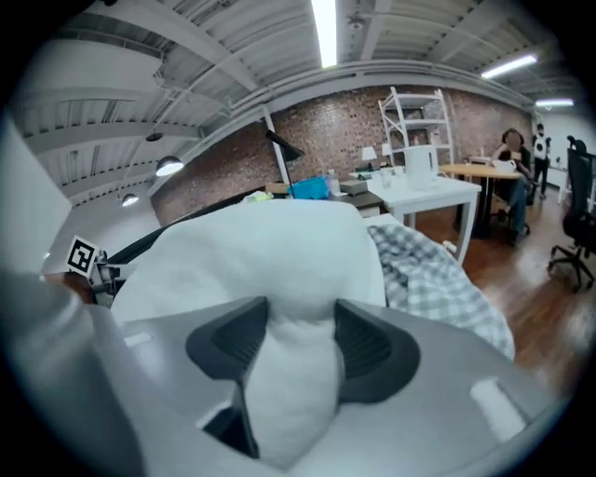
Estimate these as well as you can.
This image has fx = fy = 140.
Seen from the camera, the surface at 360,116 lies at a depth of 2.07 m.
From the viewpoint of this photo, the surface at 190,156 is 3.00 m away.
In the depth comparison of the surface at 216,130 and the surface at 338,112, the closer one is the surface at 338,112.
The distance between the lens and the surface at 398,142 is 2.09 m.
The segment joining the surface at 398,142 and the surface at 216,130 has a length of 3.80 m.
